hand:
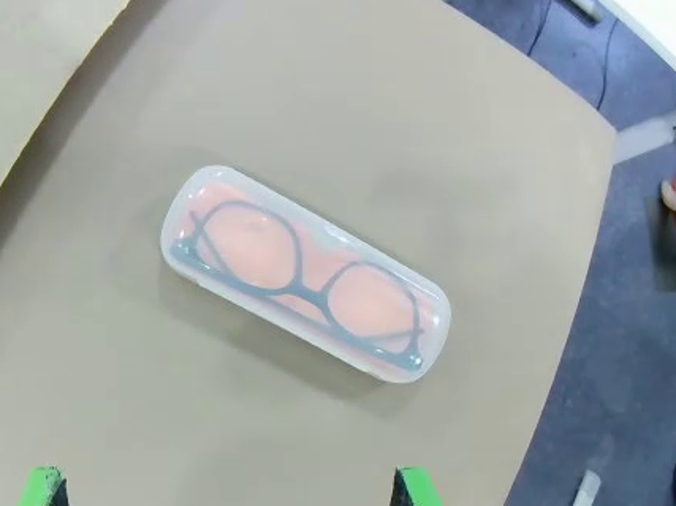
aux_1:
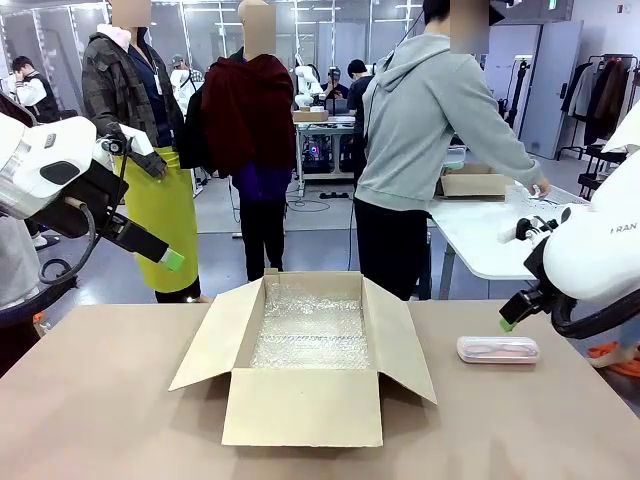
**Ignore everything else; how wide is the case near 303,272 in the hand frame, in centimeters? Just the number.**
6.1

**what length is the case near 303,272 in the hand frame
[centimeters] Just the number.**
16.1

